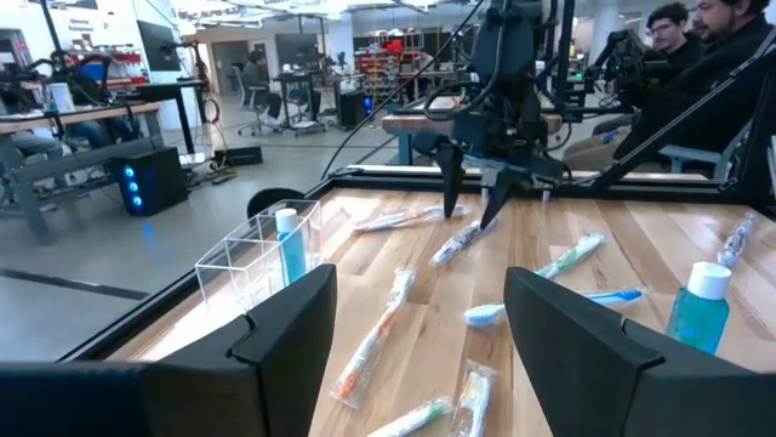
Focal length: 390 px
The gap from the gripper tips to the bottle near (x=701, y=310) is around 10.7 in.
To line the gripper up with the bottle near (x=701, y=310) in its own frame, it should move 8.2 in to the right and 3.8 in down.
